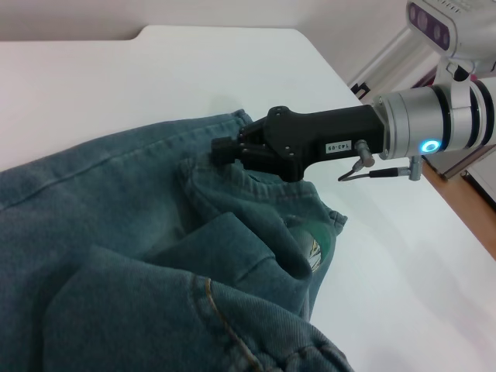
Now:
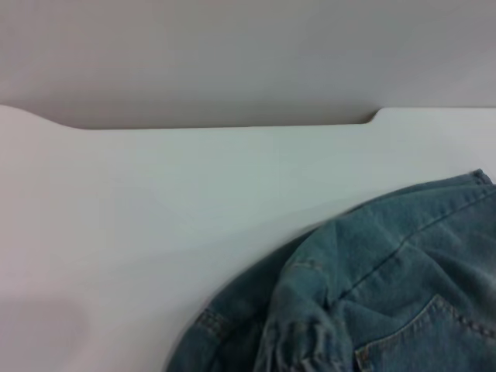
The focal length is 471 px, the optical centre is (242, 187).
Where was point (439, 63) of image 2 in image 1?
out of view
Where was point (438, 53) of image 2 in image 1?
out of view
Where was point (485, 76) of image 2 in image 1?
out of view
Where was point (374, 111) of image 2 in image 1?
[141, 27]
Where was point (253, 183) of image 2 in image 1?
out of view
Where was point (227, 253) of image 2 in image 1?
out of view
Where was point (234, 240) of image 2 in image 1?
out of view
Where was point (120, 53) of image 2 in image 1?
out of view
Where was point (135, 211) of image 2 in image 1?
out of view
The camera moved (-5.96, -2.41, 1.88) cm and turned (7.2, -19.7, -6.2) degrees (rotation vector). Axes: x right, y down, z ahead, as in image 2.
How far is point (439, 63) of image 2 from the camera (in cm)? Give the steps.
In image 1: out of view, so can't triangulate
Depth: about 51.0 cm
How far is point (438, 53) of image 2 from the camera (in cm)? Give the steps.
In image 1: out of view, so can't triangulate
Depth: about 49.2 cm
